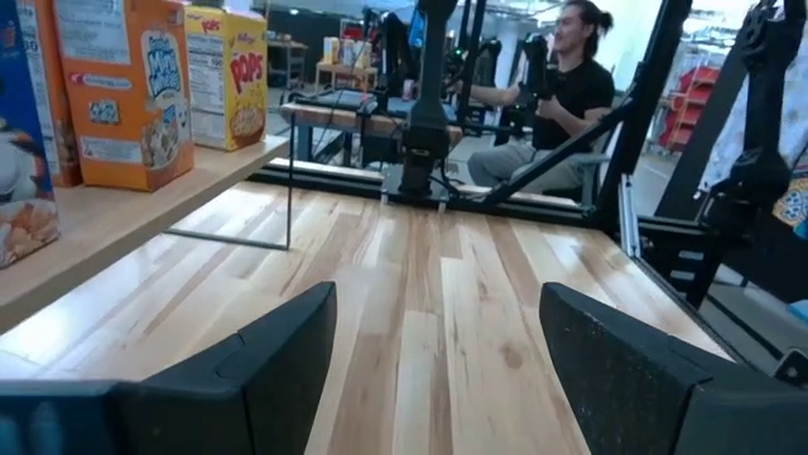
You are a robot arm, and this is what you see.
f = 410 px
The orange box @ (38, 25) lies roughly 277 mm from the fingertips.
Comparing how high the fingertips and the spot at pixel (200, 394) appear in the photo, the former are higher.
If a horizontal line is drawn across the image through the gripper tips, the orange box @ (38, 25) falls above it.
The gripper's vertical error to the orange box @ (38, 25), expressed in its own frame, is 85 mm up.
